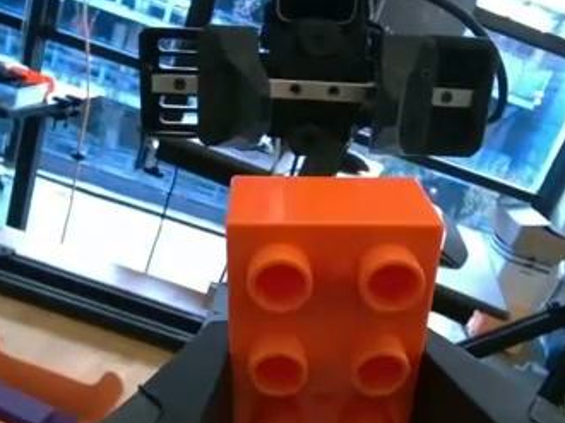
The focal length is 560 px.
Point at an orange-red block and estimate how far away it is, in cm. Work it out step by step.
Position in the image: (329, 351)
Endpoints: (230, 350), (423, 350)
Apparent size = 423 − 230 = 193 px
True size ≈ 3.1 cm
Depth = focal length × true size / apparent size = 560 × 3.1 / 193 = 9.0 cm
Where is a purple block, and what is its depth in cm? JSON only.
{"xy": [12, 399], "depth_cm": 45.8}
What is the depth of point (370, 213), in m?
0.084
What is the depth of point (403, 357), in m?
0.087
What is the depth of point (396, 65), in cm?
29.0
